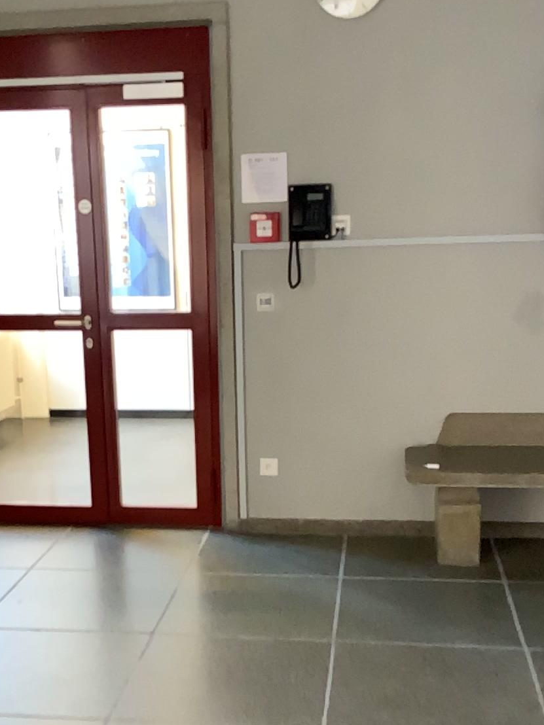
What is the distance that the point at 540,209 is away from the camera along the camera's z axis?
477 cm

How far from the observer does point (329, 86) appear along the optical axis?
15.7ft

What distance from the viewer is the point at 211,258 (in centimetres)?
494

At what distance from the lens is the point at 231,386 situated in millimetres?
4970

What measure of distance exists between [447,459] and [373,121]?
5.16 ft

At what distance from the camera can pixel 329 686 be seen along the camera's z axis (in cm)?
342

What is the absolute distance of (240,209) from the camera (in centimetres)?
492

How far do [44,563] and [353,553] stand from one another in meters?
1.43

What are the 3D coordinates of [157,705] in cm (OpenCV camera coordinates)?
(-37, 112, 329)

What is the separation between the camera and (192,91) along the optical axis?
486 cm

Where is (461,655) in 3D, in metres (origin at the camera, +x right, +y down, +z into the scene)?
(0.68, 1.05, 3.65)

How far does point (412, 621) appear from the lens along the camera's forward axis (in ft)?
13.0

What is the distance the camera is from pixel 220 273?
16.2 ft

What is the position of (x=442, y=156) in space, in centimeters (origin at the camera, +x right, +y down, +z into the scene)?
(76, -92, 479)
